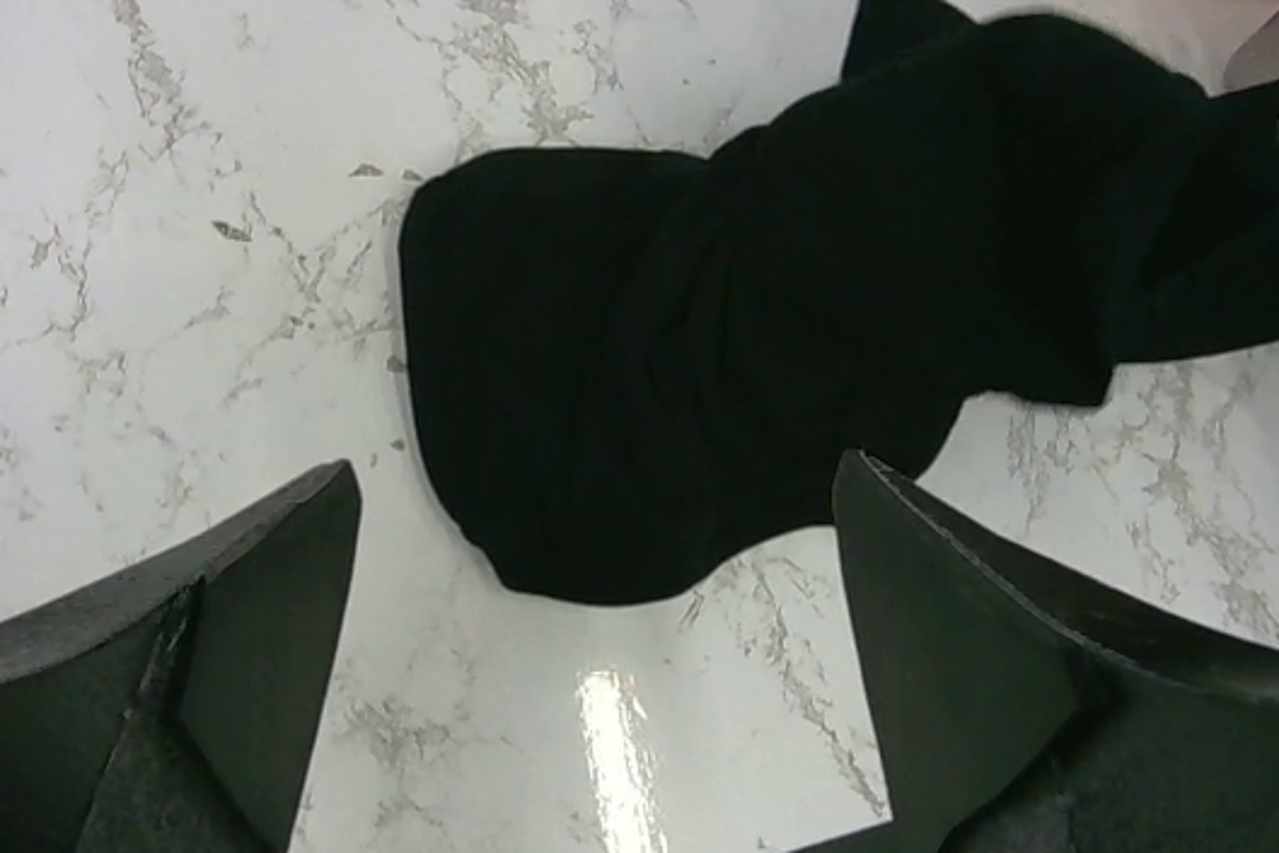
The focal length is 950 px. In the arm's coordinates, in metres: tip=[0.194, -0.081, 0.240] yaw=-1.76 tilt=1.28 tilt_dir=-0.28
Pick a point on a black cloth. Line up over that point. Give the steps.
Black cloth: pixel (656, 339)
Going straight down, the gripper lands at: (424, 642)
Offset right in the image: about 0.079 m
Offset up in the image: about 0.115 m
Image right, in the arm's axes = (cos(yaw), sin(yaw)) = (cos(-1.76), sin(-1.76)) = (-0.188, -0.982)
Image up, in the arm's axes = (-sin(yaw), cos(yaw)) = (0.982, -0.188)
Move = offset right * image right + offset up * image up = 0.079 * (-0.188, -0.982) + 0.115 * (0.982, -0.188) = (0.098, -0.099) m
Target = tip + move = (0.194, -0.081) + (0.098, -0.099) = (0.292, -0.180) m
Distance to move = sqrt(0.098^2 + (-0.099)^2) = 0.139 m
Lined up to begin with (within 0.02 m)? 0.139 >= 0.02, so no
